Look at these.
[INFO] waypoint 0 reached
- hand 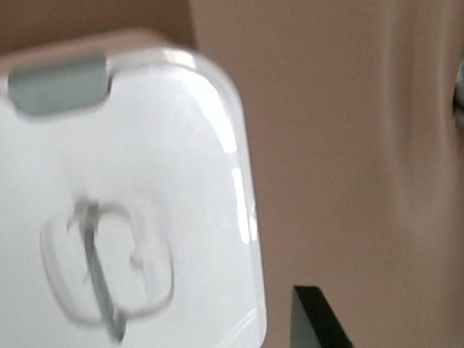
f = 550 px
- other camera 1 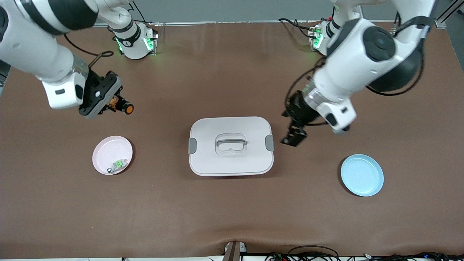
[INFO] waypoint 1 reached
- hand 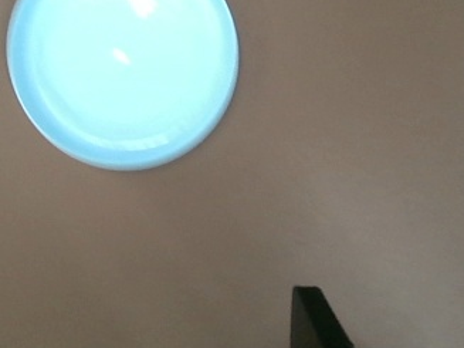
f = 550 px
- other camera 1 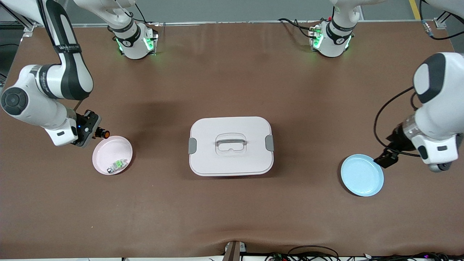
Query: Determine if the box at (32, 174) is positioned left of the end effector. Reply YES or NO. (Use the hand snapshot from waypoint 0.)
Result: YES
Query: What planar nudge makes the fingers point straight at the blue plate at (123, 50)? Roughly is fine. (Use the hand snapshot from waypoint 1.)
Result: 24 mm left and 84 mm up
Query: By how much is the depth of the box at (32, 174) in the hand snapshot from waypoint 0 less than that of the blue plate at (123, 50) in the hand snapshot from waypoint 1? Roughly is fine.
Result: 77 mm
